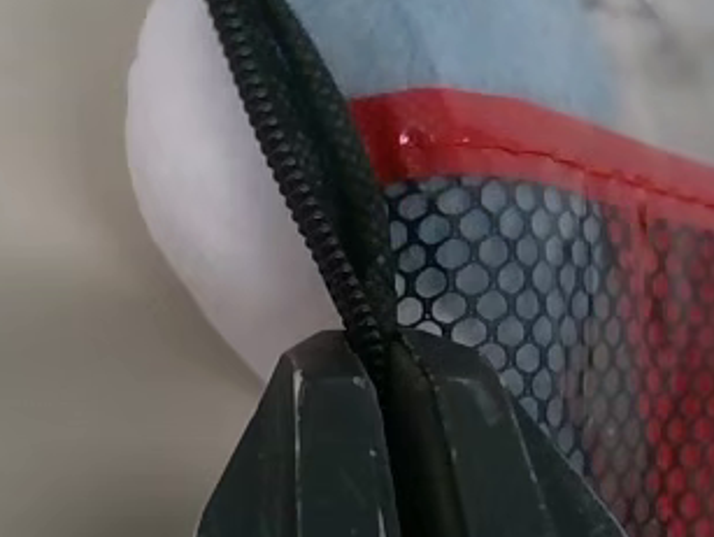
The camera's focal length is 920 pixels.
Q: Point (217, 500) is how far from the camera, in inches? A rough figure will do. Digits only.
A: 3
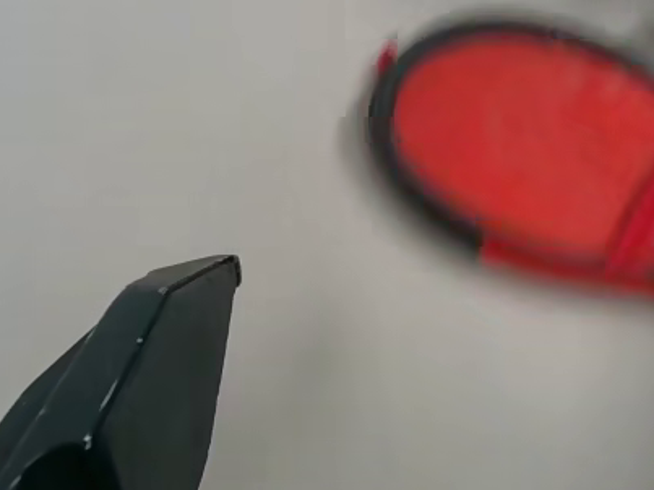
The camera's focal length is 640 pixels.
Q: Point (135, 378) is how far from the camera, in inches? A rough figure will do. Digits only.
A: 3
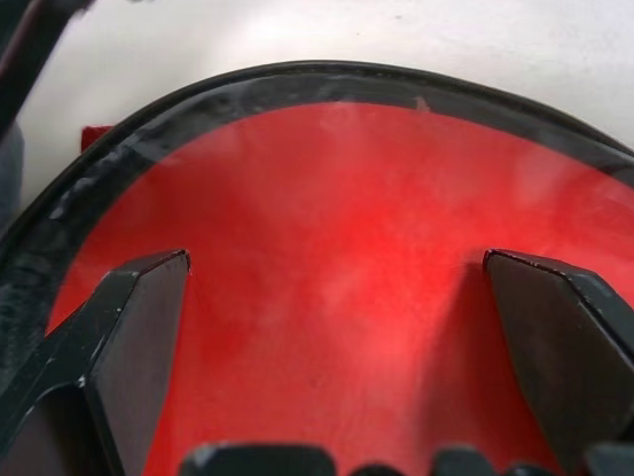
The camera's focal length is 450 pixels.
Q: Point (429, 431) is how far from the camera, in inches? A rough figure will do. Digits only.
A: 4
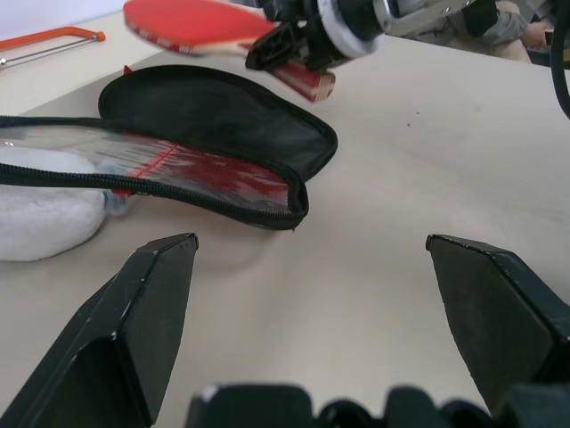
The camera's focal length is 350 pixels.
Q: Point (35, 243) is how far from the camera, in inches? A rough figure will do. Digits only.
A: 9
